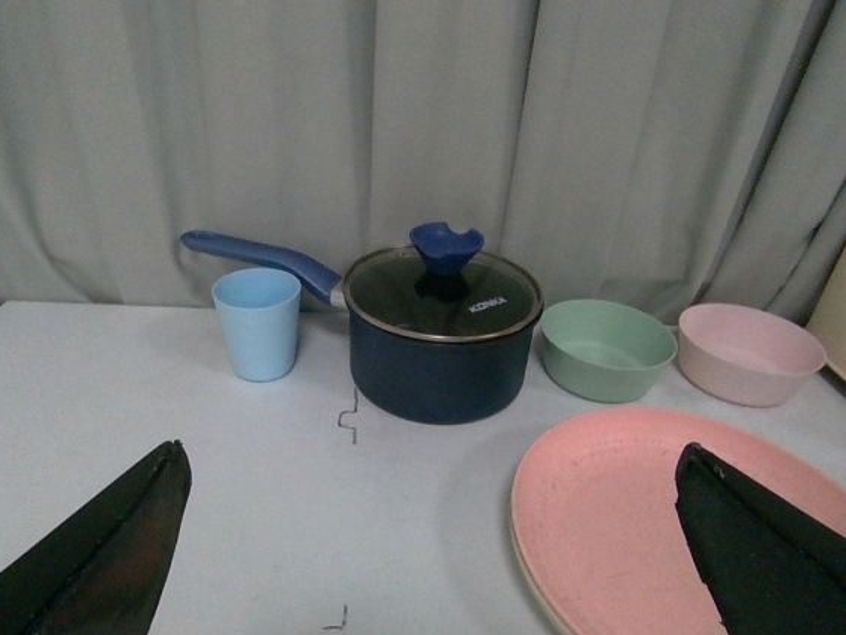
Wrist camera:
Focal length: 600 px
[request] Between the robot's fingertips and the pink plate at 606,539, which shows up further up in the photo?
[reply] The robot's fingertips
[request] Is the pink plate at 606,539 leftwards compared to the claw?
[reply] No
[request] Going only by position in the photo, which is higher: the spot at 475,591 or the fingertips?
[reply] The fingertips
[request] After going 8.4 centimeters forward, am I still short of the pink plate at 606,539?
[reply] Yes
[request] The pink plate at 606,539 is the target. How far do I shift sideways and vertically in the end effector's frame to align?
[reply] 14.8 centimeters to the right and 24.7 centimeters down
